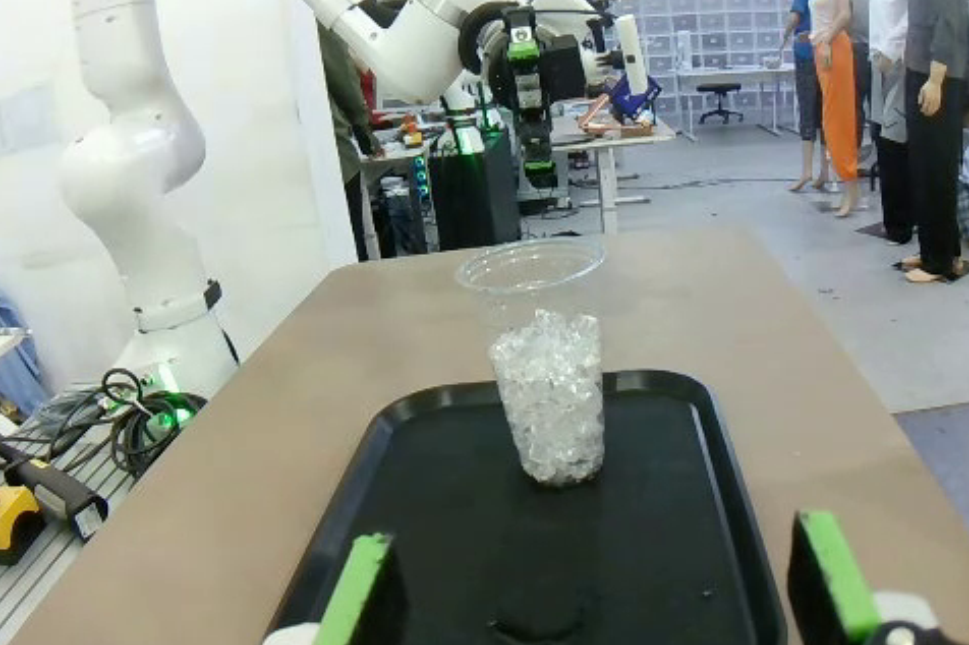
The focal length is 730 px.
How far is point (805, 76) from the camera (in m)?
4.371
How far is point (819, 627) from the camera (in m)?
0.109
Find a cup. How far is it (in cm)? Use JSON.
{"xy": [544, 369], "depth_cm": 43.1}
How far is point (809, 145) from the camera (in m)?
4.597
